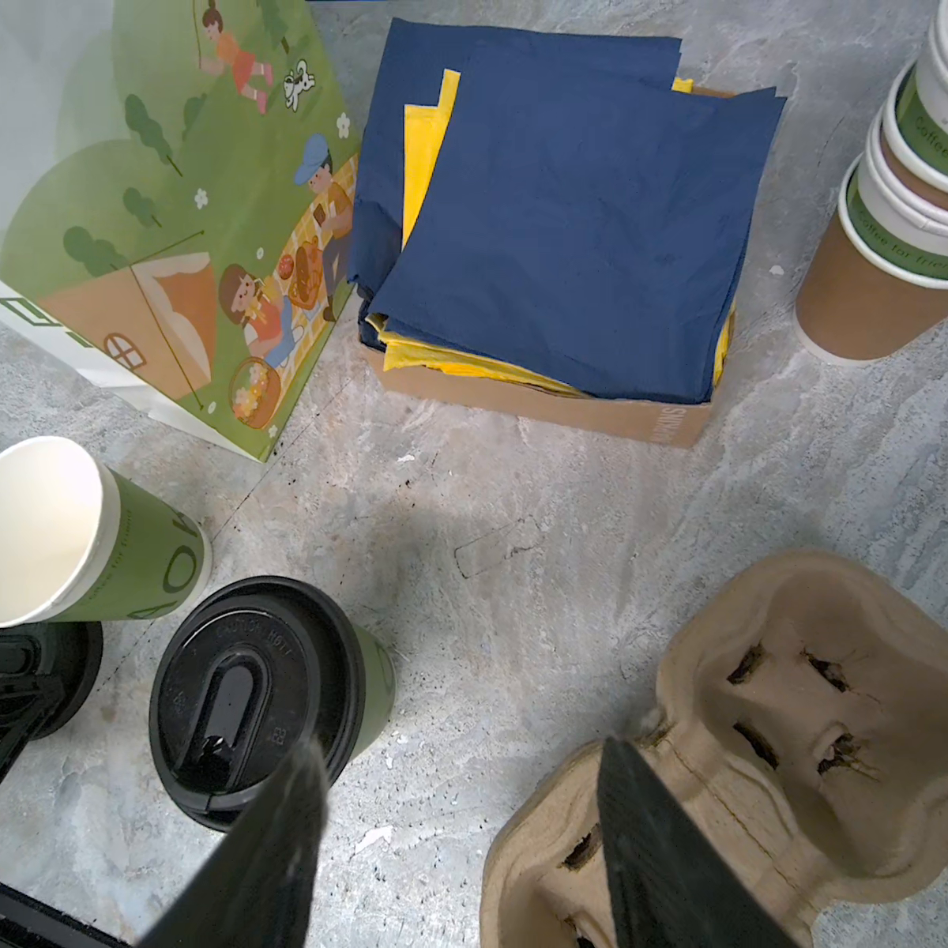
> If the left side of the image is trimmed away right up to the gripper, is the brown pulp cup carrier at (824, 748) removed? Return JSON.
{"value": "no"}
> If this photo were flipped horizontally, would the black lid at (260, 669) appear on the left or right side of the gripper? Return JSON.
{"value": "right"}
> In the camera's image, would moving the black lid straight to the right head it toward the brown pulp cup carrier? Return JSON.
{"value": "yes"}
